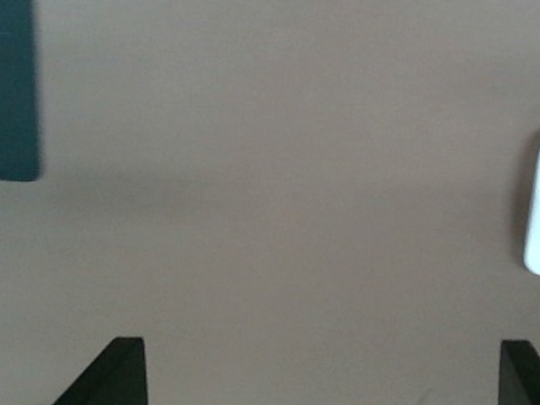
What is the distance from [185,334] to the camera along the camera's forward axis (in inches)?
18.55

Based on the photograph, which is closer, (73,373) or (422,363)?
(422,363)

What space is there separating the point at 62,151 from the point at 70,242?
0.067 m

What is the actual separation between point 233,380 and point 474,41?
0.307m

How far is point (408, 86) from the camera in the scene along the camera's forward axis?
393mm

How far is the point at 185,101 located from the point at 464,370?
0.942ft

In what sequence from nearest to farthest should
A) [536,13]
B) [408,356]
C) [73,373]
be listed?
[536,13], [408,356], [73,373]

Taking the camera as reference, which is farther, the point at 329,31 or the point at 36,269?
the point at 36,269

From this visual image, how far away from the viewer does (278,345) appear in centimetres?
46.6

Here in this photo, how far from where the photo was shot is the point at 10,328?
486 mm

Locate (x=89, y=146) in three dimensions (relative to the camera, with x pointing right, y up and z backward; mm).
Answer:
(-123, 39, -433)

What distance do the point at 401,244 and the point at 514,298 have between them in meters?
0.096

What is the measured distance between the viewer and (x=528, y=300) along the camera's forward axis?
1.417 ft

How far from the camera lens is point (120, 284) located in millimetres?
464

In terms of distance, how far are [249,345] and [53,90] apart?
8.98 inches

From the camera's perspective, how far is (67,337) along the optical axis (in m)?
0.483

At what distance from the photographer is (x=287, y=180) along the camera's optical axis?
42.4cm

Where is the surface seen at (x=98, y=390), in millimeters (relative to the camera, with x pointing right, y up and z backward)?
(-35, -38, -134)

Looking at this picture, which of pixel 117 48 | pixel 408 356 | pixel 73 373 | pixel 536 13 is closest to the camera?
pixel 536 13

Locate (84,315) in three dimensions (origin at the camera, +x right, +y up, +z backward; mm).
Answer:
(-134, -82, -476)

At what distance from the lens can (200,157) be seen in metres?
0.426

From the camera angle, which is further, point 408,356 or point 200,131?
point 408,356

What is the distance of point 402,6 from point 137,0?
0.173 m
